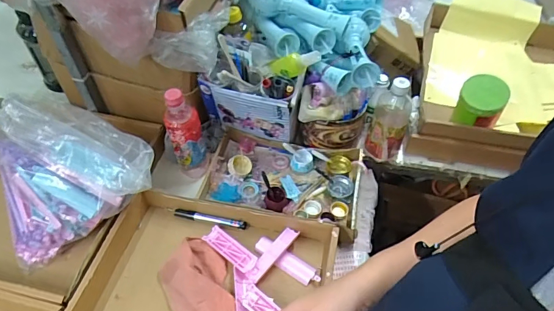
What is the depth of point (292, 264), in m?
0.68
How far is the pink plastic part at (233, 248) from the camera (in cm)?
69.0
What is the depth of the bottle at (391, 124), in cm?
78.8
